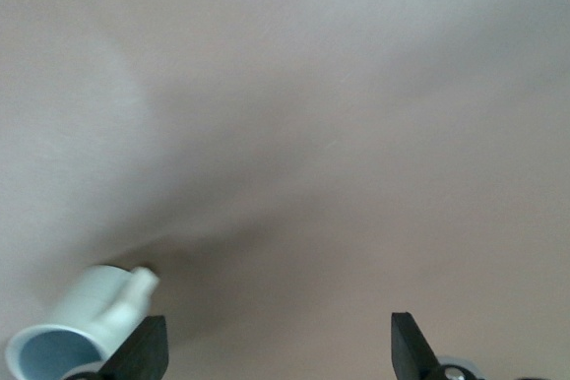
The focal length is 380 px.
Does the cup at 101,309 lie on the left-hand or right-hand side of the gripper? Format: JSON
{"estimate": "left"}

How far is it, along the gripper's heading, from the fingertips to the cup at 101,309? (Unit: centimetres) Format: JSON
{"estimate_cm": 15.9}

